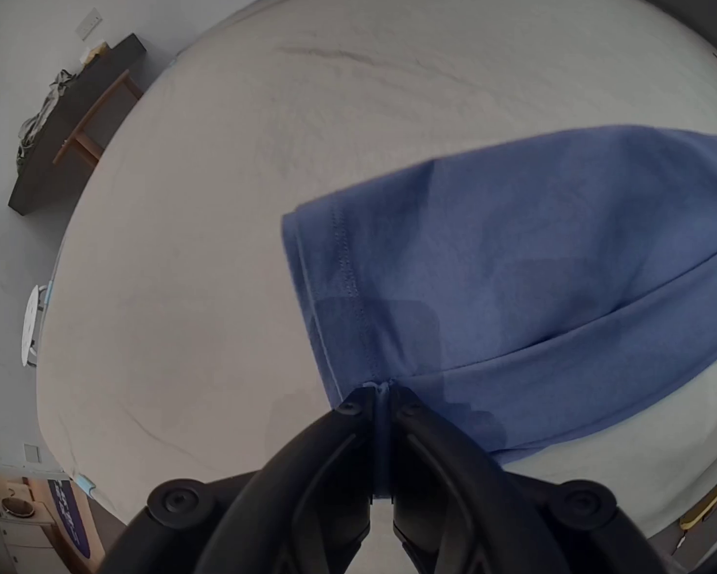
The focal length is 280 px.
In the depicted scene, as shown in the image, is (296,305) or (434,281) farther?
(296,305)

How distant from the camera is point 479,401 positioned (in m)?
0.107

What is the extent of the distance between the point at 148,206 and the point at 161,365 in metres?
0.180

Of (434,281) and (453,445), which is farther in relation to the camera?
(434,281)

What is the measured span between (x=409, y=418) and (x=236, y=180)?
0.675 ft

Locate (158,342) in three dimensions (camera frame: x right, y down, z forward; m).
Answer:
(-0.145, 0.041, 0.167)

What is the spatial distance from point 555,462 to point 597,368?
49 mm

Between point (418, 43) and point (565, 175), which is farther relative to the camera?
point (418, 43)

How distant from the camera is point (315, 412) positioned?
12.3 centimetres

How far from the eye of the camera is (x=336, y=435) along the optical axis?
77 millimetres

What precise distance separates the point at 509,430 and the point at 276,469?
0.097 meters

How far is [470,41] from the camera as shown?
0.197 m

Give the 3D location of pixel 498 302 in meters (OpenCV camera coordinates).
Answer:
(0.062, 0.008, 0.114)

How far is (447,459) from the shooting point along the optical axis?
0.201 ft

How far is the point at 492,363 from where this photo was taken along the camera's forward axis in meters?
0.109

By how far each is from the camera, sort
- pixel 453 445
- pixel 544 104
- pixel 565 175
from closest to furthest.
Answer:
pixel 453 445 → pixel 565 175 → pixel 544 104

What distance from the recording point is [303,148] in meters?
0.188

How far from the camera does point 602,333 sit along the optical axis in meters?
0.096

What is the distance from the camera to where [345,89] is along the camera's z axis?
0.206 meters

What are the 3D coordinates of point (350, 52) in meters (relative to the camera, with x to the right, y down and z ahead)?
(-0.015, -0.261, 0.236)

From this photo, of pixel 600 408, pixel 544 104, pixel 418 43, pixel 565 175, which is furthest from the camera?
pixel 418 43

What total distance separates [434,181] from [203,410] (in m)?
0.184

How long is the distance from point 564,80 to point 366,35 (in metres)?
0.241
